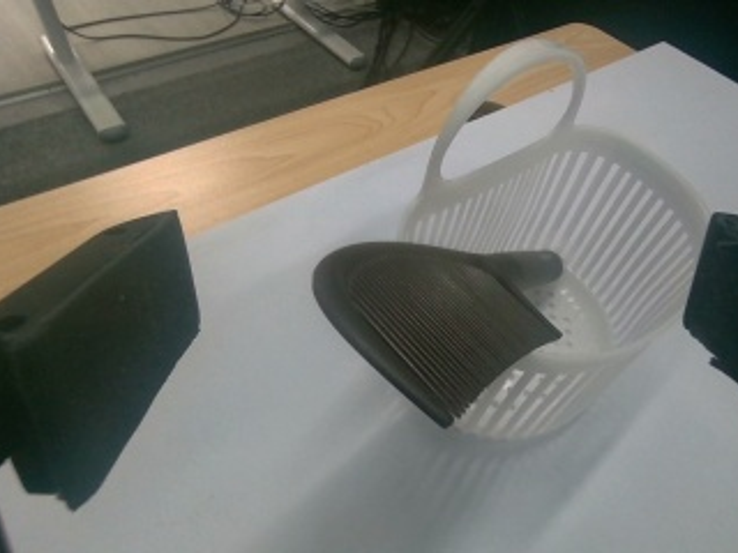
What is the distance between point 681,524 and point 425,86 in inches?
14.83

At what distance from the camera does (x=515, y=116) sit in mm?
394

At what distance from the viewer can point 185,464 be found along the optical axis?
214 millimetres

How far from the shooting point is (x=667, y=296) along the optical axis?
0.20 metres

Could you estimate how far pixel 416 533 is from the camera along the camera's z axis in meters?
0.20

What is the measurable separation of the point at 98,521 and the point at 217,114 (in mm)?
1341

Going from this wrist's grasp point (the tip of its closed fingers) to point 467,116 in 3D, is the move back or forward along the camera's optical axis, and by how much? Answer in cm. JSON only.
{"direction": "forward", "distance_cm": 5.9}

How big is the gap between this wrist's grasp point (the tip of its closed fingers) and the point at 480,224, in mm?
132

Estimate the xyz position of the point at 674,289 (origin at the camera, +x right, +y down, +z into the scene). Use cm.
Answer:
(12.8, 0.5, 19.8)

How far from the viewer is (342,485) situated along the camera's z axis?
212mm

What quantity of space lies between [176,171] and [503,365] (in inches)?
11.67

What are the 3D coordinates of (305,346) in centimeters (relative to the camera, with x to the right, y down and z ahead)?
(-3.1, 3.5, 25.3)

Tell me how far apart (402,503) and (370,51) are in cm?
166.6

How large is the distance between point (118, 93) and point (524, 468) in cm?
151.2

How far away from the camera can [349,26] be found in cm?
174.8

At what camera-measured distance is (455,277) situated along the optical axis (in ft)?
0.51

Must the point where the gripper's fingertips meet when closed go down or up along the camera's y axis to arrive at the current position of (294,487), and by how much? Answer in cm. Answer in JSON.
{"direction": "down", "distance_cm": 9.2}

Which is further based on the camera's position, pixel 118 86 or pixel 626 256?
pixel 118 86

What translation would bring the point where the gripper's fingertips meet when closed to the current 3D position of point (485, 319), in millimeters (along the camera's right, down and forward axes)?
(21, 17, 36)

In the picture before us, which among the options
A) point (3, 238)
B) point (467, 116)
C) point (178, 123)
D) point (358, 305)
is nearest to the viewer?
point (358, 305)

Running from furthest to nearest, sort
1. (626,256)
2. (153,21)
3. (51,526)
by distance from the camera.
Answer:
1. (153,21)
2. (626,256)
3. (51,526)

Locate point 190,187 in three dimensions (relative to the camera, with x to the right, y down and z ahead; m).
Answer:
(-0.118, -0.059, 0.344)

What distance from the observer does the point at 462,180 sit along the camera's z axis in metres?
0.20

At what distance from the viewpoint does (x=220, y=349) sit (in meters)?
0.25

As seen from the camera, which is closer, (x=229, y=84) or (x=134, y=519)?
(x=134, y=519)

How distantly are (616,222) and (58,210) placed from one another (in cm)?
32.5
